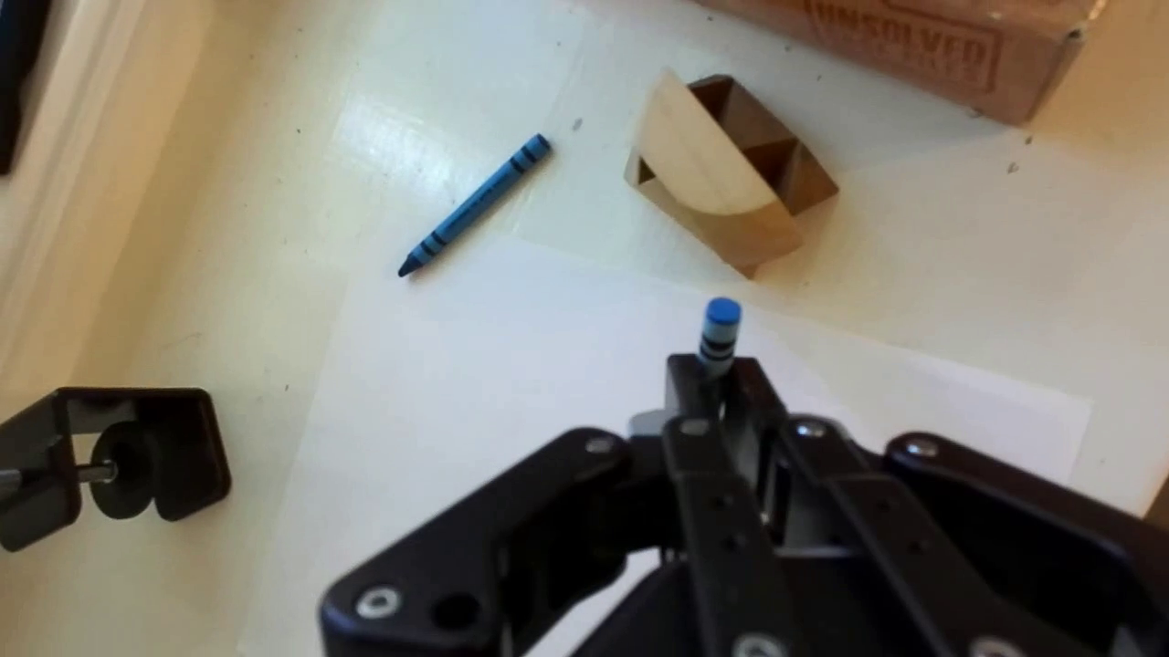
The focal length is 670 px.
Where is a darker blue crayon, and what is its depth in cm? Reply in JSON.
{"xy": [475, 205], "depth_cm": 27.4}
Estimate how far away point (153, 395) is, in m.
0.31
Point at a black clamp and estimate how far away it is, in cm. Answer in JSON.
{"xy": [196, 447], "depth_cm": 32.0}
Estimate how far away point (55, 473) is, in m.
0.26
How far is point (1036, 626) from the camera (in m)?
0.07
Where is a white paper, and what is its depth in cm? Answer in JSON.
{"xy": [457, 383], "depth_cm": 27.7}
